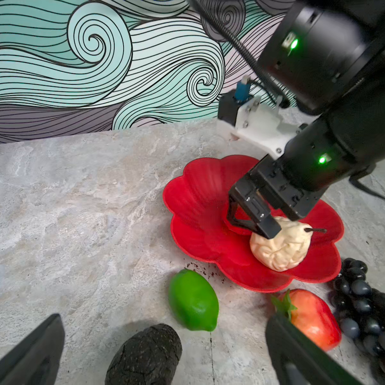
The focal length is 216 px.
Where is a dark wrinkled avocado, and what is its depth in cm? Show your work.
Position in the image: (144, 355)
Opposite edges: (115, 354), (181, 354)
Span in the image = 181 - 115 = 66 px
Physical span ≈ 6.3 cm
Distance = focal length × physical span / span in the image = 216 × 6.3 / 66 = 20.6 cm
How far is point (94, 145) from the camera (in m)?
0.526
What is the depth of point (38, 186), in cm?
42.0
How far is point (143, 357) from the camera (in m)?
0.187
